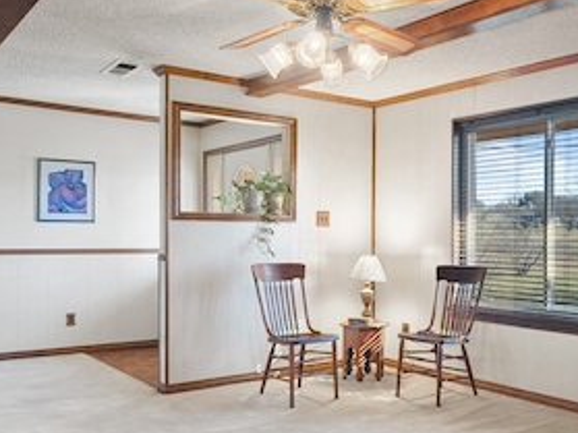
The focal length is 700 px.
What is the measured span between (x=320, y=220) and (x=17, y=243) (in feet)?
9.85

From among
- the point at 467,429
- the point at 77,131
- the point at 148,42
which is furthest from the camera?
the point at 77,131

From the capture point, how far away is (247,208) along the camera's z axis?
18.9 feet

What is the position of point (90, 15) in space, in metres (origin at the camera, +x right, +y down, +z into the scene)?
(-1.07, -1.10, 4.15)

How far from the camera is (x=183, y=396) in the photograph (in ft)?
16.4

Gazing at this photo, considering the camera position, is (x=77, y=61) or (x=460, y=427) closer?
(x=460, y=427)

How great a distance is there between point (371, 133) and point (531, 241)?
194cm

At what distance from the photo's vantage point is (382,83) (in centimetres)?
539

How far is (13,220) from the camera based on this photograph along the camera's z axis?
275 inches

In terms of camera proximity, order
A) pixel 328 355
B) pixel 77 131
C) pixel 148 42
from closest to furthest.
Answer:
1. pixel 148 42
2. pixel 328 355
3. pixel 77 131

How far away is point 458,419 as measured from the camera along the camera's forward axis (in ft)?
13.7

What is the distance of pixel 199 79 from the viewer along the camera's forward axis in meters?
5.37

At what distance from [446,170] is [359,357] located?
1.59 metres

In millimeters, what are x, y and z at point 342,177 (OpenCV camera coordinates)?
(479, -330, 5958)

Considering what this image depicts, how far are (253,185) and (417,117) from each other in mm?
1430

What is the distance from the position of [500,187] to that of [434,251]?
78cm

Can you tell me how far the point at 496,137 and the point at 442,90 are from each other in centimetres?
64

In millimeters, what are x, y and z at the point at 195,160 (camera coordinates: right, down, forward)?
(-977, -603, 7986)

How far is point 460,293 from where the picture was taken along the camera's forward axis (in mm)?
4895

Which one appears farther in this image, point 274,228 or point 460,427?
point 274,228

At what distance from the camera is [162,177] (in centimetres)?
525

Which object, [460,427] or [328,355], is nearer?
[460,427]

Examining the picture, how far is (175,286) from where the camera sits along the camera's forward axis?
524 centimetres
